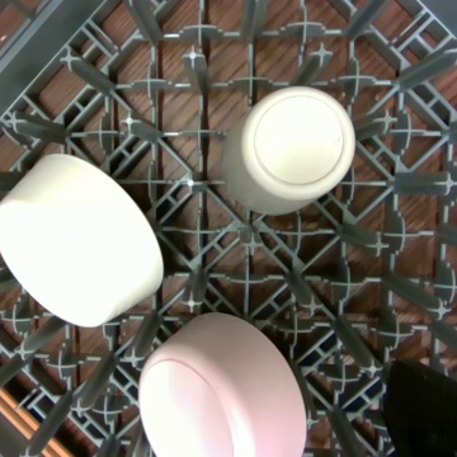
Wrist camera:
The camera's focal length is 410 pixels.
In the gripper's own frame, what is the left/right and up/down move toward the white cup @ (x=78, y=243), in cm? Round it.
6 centimetres left; 3 centimetres down

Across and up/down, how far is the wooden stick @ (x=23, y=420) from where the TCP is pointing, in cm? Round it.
14 centimetres left; 23 centimetres down

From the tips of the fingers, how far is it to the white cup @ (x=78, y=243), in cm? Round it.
15 centimetres

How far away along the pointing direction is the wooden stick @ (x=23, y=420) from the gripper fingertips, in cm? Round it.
18 centimetres

